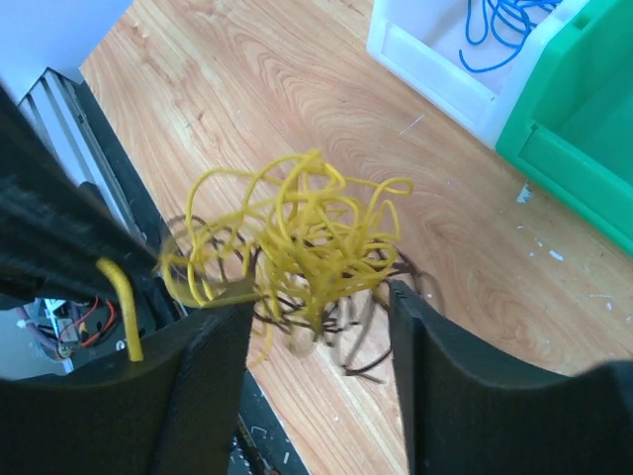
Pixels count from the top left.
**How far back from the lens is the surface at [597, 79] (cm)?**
Roughly 23.6 cm.

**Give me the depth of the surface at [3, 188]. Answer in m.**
Roughly 0.073 m.

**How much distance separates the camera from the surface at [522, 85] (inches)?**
Roughly 8.3 in.

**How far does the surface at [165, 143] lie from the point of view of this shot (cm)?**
Roughly 42.3 cm.

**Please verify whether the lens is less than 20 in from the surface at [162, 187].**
Yes.

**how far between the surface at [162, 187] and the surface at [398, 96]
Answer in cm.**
Roughly 23.5 cm.

